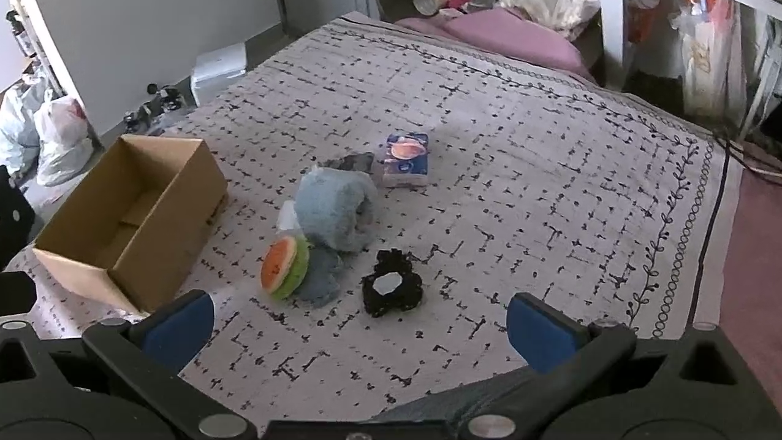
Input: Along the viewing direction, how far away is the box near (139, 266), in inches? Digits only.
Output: 15.6
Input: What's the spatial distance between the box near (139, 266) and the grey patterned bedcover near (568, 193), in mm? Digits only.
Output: 441
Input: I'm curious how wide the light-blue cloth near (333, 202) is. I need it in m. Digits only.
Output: 0.080
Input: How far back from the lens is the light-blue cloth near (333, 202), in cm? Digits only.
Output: 40.9
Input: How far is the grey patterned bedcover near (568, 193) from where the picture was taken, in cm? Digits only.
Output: 45.3
